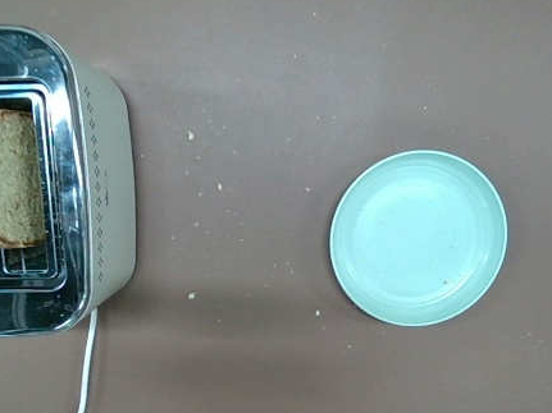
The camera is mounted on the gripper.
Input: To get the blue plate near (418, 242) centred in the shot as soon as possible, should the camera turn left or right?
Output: Right
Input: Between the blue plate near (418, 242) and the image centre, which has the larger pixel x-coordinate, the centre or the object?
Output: The object
